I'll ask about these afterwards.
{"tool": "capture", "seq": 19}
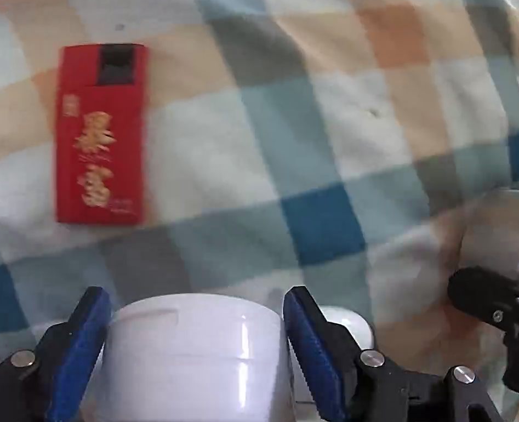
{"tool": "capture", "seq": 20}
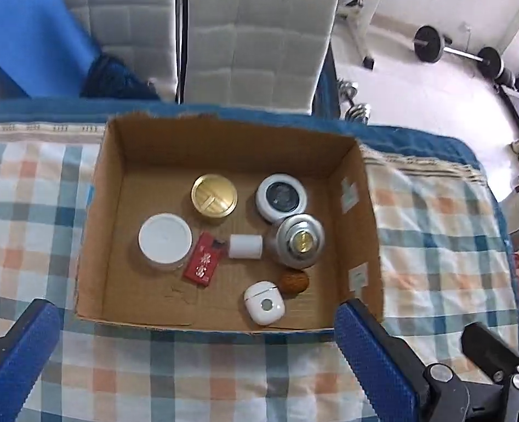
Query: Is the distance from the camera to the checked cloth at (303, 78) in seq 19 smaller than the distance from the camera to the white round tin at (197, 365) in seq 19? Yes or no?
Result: No.
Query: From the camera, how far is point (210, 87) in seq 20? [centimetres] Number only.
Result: 92.7
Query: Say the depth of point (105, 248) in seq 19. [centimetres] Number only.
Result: 13.2
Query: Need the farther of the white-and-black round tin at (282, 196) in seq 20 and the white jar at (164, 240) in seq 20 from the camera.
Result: white-and-black round tin
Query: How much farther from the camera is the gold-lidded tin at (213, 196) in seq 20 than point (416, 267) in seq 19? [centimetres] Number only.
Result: 29.1
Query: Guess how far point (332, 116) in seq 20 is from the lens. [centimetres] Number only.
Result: 151.0
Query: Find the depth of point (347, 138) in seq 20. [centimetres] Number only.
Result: 45.5
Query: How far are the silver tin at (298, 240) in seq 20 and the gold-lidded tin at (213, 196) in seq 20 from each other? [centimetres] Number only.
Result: 13.1
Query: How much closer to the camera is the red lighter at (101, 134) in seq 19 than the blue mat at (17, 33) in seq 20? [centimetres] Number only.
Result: 40.8
